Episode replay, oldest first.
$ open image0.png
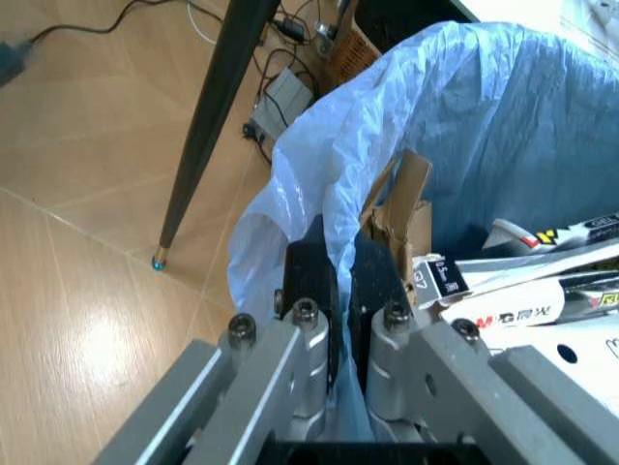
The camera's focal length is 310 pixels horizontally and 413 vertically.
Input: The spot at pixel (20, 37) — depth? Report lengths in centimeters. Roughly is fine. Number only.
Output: 84
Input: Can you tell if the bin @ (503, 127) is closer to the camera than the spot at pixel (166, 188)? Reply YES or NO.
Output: YES
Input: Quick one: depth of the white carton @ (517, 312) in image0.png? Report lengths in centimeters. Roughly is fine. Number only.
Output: 18
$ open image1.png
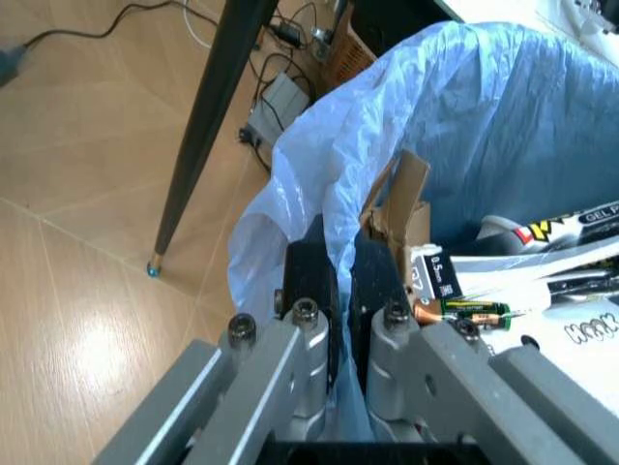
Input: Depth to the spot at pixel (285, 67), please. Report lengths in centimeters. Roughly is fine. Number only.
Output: 126
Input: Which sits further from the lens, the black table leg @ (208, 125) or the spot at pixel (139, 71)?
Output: spot at pixel (139, 71)
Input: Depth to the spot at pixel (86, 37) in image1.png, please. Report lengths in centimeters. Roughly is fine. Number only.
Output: 92
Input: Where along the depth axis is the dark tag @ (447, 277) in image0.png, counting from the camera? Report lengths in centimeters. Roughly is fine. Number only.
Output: 19
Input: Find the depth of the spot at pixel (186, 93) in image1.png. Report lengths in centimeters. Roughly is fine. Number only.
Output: 102
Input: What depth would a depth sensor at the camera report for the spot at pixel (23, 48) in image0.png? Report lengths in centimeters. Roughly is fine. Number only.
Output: 83
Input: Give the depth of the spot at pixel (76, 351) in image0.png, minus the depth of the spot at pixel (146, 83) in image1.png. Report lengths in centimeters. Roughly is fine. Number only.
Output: -28
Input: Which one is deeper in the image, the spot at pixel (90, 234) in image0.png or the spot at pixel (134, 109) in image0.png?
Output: spot at pixel (134, 109) in image0.png
